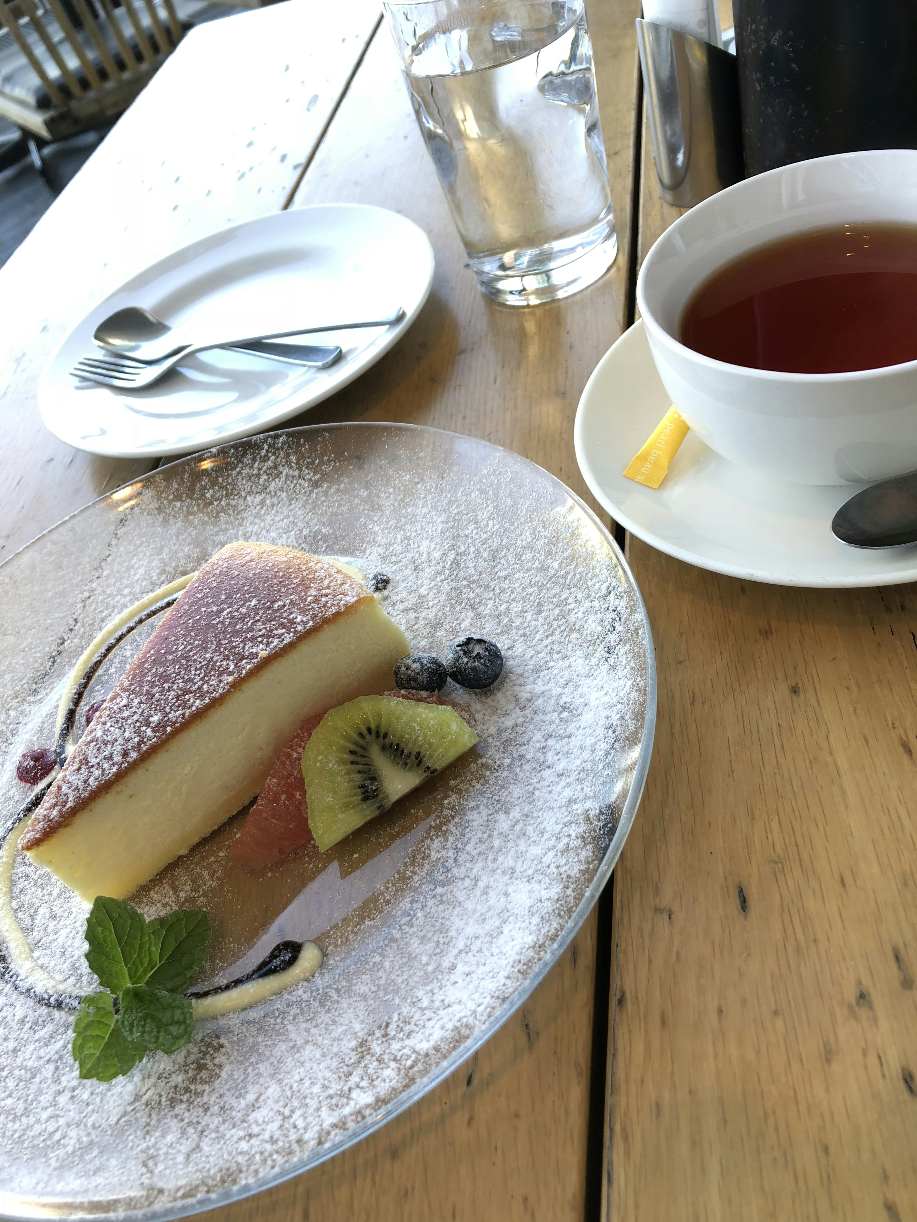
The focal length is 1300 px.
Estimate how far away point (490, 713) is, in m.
0.349
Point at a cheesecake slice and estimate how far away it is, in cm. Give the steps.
Location: (210, 711)
Edge pixels: (53, 869), (346, 576)
Size in the image = √((346 − 53)² + (869 − 576)²) = 414 px
Physical size ≈ 12.0 cm
Depth = focal length × physical size / size in the image = 1300 × 12.0 / 414 = 37.7 cm
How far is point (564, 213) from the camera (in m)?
0.466
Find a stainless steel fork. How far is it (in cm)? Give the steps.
Location: (153, 373)
Edge pixels: (72, 375), (402, 317)
Size in the image = √((402 − 72)² + (375 − 317)²) = 335 px
Physical size ≈ 12.9 cm
Depth = focal length × physical size / size in the image = 1300 × 12.9 / 335 = 50.1 cm
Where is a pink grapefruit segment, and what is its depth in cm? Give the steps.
Location: (289, 799)
Edge pixels: (235, 861), (386, 692)
Size in the image = √((386 − 235)² + (861 − 692)²) = 227 px
Physical size ≈ 6.1 cm
Depth = focal length × physical size / size in the image = 1300 × 6.1 / 227 = 34.9 cm
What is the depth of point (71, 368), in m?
0.514
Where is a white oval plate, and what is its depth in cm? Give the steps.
Location: (247, 303)
Edge pixels: (53, 431), (423, 234)
Size in the image = √((423 − 53)² + (431 − 234)²) = 419 px
Physical size ≈ 16.3 cm
Depth = focal length × physical size / size in the image = 1300 × 16.3 / 419 = 50.6 cm
